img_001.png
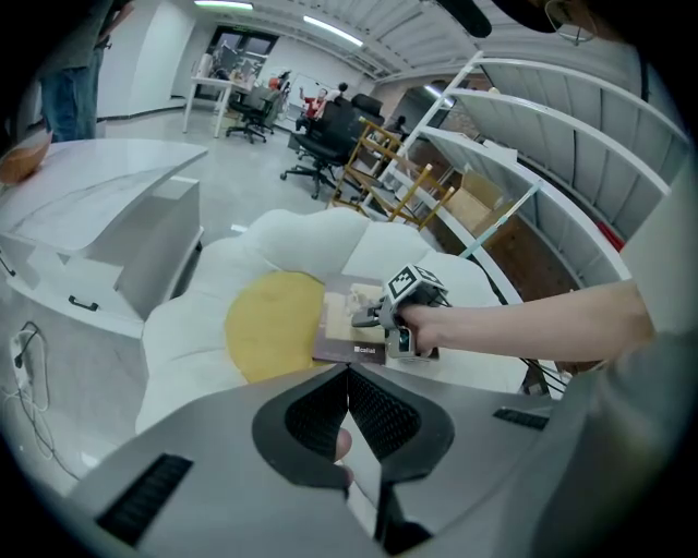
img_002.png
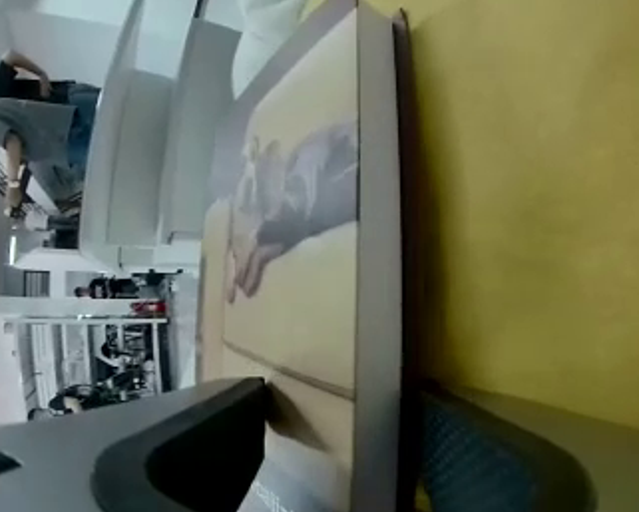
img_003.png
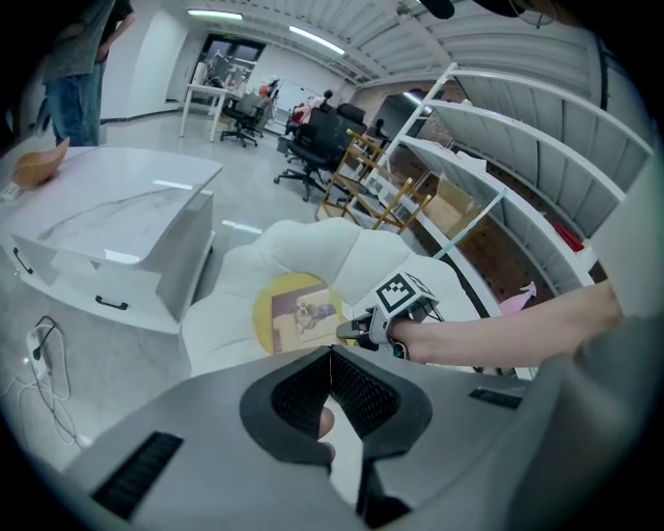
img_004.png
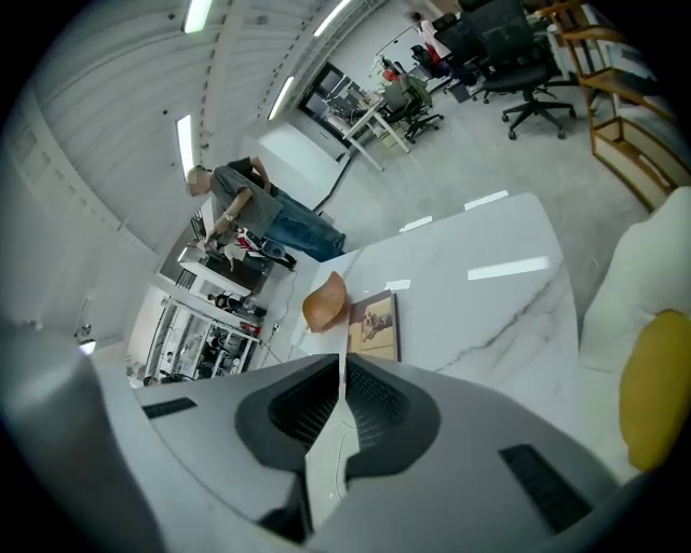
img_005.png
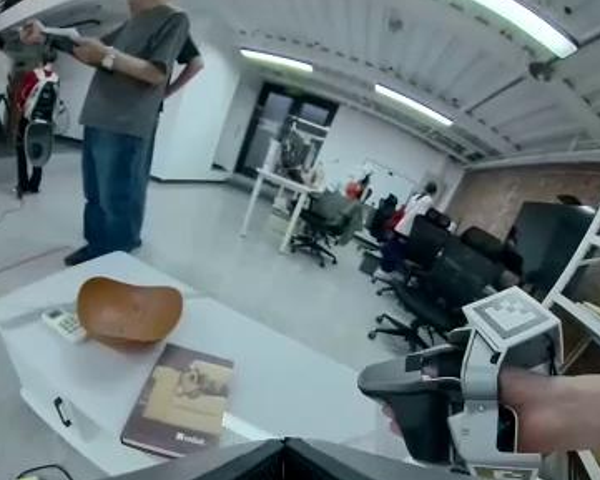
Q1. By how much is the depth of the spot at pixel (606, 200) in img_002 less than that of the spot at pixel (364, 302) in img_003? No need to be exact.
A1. 52 centimeters

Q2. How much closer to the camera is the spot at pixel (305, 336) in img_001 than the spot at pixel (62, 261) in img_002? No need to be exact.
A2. 398 centimeters

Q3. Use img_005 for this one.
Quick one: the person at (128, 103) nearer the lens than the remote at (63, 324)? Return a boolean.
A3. False

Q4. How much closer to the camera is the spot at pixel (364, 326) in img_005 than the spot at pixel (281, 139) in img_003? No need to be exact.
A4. 46 centimeters

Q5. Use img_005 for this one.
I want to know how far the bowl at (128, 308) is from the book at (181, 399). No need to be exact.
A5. 28 centimeters

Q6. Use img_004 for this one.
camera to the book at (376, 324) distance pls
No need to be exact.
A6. 42 centimeters

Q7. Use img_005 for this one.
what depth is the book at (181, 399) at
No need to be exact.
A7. 37 centimeters

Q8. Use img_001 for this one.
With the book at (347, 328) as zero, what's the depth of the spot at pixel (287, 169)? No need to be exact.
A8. 128 centimeters

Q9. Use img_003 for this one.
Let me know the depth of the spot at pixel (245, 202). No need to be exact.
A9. 108 centimeters

